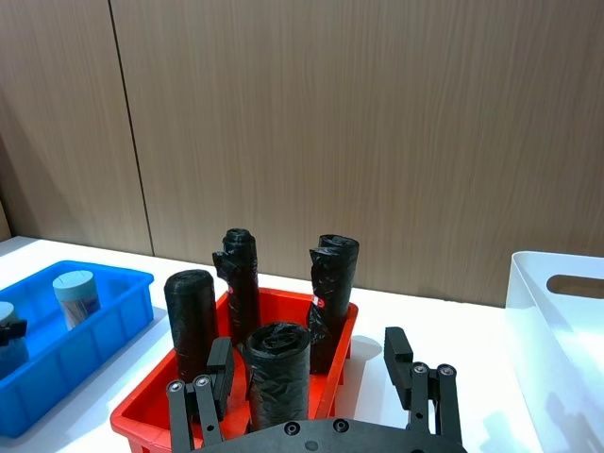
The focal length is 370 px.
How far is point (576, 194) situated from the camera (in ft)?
1.616

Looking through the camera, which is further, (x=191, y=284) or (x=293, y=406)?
(x=191, y=284)

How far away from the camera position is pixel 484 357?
1.537 feet

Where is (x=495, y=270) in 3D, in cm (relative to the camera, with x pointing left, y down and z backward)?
(-29.9, 6.6, -56.4)

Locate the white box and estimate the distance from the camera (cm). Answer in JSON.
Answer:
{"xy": [528, 322], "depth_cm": 40.2}

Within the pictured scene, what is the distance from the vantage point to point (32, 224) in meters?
0.827

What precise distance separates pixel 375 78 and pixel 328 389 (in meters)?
0.406

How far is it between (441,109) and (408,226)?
17.8 cm

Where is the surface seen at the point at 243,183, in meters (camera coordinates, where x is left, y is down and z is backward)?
(0.097, -0.075, -0.641)

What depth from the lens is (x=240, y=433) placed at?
0.371 m

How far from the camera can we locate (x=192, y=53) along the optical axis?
23.04 inches

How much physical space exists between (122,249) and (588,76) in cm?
82.5

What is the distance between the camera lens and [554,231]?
1.699 feet

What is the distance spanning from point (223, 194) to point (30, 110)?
0.425 meters

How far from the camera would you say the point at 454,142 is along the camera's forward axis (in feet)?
1.690

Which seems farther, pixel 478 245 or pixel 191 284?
pixel 478 245

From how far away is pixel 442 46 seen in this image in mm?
478

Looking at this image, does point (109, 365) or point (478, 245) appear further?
point (478, 245)
